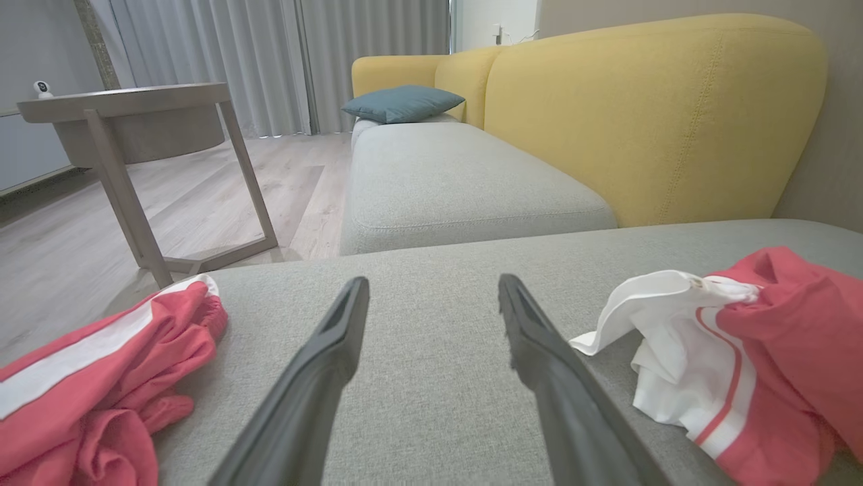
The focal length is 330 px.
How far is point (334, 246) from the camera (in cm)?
126.4
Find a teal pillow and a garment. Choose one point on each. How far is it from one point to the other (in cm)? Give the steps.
Teal pillow: pixel (406, 103), depth ≈ 160.3 cm
Garment: pixel (88, 395), depth ≈ 18.1 cm
Gap in the image plane ≈ 83.6 cm
Depth gap = 160.3 - 18.1 = 142.2 cm
Straight-line distance = sqrt(gap in the image plane^2 + depth gap^2) = sqrt(83.6^2 + 142.2^2) = 165.0 cm
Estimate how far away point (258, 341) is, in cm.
29.1
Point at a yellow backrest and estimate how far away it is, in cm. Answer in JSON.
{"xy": [666, 106], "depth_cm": 58.7}
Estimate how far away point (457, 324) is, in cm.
29.7
